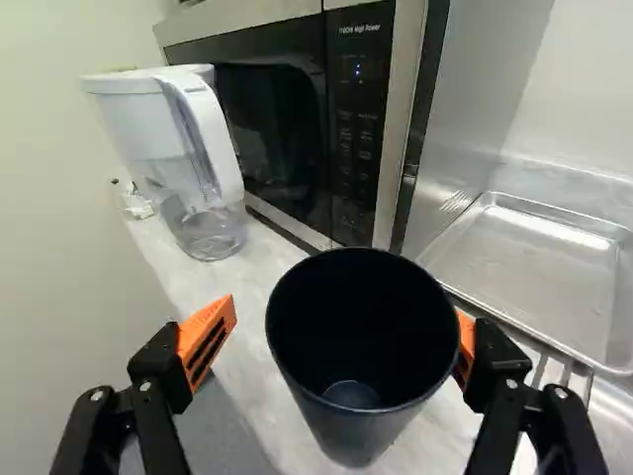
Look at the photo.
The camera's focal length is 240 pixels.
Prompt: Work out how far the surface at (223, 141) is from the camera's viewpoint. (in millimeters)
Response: About 248 millimeters

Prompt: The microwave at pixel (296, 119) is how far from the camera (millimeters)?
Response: About 265 millimeters

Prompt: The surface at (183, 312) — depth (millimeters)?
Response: About 327 millimeters

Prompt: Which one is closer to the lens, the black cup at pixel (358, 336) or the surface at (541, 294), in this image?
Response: The black cup at pixel (358, 336)

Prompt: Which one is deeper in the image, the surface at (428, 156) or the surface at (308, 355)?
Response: The surface at (428, 156)

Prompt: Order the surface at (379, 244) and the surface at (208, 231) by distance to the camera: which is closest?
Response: The surface at (379, 244)

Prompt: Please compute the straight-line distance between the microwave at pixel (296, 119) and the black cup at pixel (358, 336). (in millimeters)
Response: About 237 millimeters

